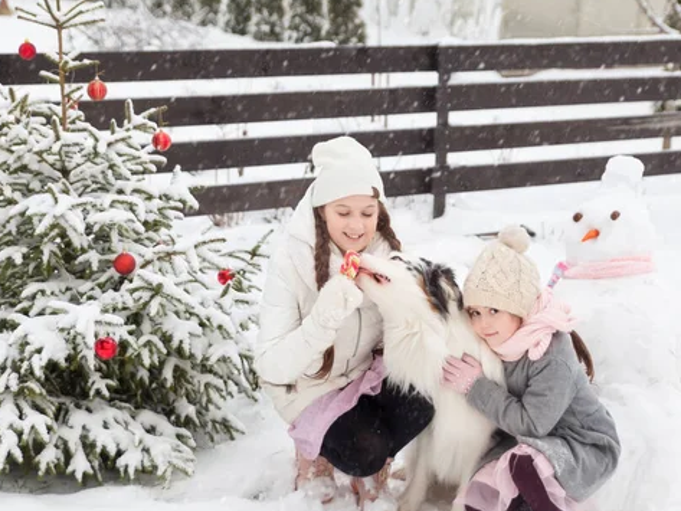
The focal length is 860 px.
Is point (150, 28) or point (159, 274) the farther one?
point (150, 28)

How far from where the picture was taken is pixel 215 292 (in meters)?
3.35

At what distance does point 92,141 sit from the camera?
3.24 m

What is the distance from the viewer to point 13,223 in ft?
10.2

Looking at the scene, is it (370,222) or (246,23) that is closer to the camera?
(370,222)

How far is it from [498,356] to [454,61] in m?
4.58

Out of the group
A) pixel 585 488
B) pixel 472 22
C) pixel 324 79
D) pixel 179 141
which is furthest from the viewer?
pixel 472 22

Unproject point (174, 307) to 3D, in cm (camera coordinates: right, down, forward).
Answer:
(-62, 19, 323)

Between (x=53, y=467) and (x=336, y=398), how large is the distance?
1.01 meters

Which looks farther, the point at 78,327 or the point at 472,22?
the point at 472,22

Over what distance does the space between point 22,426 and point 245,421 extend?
1122mm

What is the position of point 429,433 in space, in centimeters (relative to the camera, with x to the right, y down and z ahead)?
(30, 61, 290)

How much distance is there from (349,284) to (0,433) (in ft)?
4.23

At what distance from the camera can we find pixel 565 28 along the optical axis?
1541 centimetres

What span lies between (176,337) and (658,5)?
1525 cm

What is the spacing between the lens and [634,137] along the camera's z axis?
781 cm

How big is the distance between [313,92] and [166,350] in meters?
3.76

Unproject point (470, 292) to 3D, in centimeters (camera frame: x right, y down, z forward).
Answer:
(42, 12, 275)

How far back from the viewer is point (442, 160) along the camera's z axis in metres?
7.06

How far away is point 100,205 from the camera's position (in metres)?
3.14

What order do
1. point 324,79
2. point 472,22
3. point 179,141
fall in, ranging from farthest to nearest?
point 472,22 → point 324,79 → point 179,141

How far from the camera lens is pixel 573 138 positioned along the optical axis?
750 centimetres

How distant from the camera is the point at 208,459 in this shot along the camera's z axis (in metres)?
3.46
